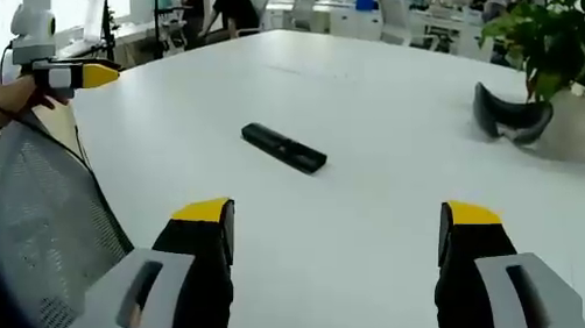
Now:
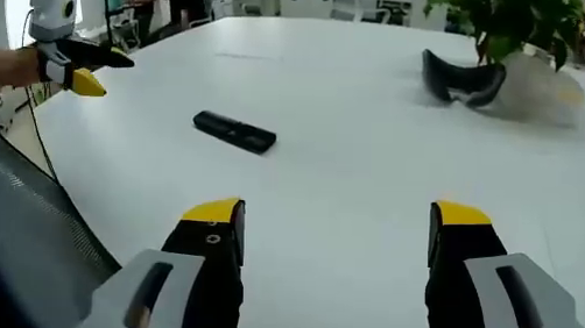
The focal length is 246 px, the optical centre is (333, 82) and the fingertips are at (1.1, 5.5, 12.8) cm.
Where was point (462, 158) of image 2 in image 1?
[505, 195]
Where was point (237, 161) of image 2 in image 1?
[285, 178]
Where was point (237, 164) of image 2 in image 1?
[285, 181]
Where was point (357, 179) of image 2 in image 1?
[404, 208]
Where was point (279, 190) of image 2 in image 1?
[325, 211]
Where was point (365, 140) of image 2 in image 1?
[414, 170]
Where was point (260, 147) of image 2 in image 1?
[310, 166]
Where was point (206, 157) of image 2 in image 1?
[254, 171]
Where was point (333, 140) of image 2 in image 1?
[383, 167]
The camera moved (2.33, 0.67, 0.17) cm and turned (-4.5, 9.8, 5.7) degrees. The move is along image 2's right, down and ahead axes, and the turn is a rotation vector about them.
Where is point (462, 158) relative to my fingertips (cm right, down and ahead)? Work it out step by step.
Same point in image 1: (505, 195)
Lens distortion: too large to triangulate
Depth by eye ≈ 29.5 cm
Right of the camera ≈ 17.8 cm
Down from the camera ≈ 10.5 cm
Offset = (right, down, depth) - fingertips = (17.8, 10.5, 29.5) - (1.1, 5.5, 12.8) = (16.7, 5.0, 16.7) cm
Between the fingers? no
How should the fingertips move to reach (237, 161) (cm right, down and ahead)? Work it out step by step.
Same point in image 1: (285, 178)
Lens distortion: too large to triangulate
Depth by eye ≈ 29.0 cm
Right of the camera ≈ -12.4 cm
Down from the camera ≈ 10.1 cm
Offset = (right, down, depth) - fingertips = (-12.4, 10.1, 29.0) - (1.1, 5.5, 12.8) = (-13.5, 4.6, 16.2) cm
Between the fingers? no
